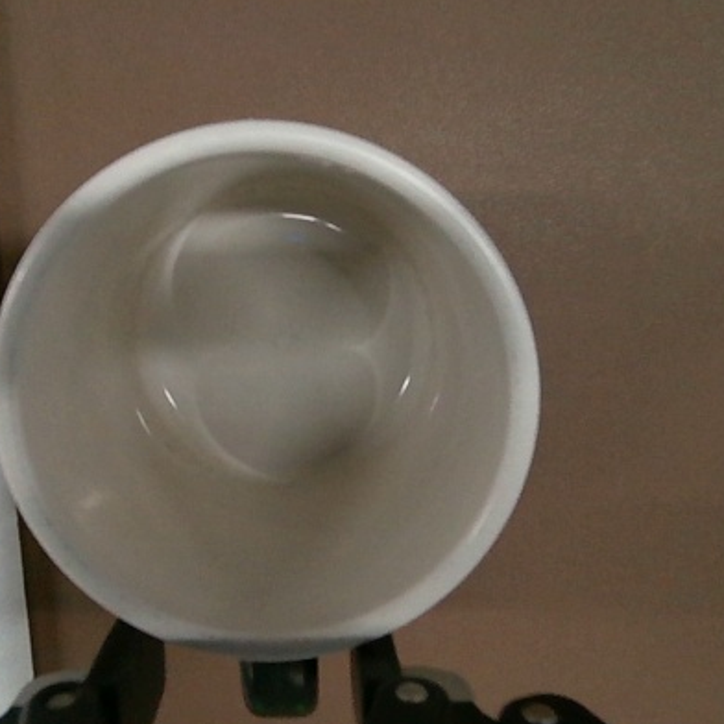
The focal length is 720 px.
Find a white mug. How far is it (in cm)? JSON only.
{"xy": [266, 372], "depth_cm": 20.8}
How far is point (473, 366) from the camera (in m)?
0.151
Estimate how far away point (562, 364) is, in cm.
20.6
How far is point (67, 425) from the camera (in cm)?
15.1
